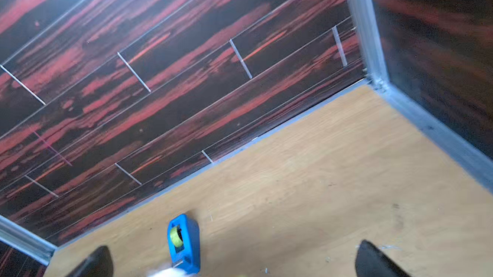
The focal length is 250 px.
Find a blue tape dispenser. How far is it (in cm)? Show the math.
Pixel: (183, 229)
Endpoints: (168, 244), (199, 243)
Span in the image = √((199 - 168)² + (244 - 243)²) = 31 px
Physical span ≈ 6.6 cm
Depth = focal length · physical span / span in the image = 250 · 6.6 / 31 = 53.2 cm
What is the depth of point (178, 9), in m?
0.517
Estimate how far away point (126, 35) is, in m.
0.538
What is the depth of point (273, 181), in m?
0.571
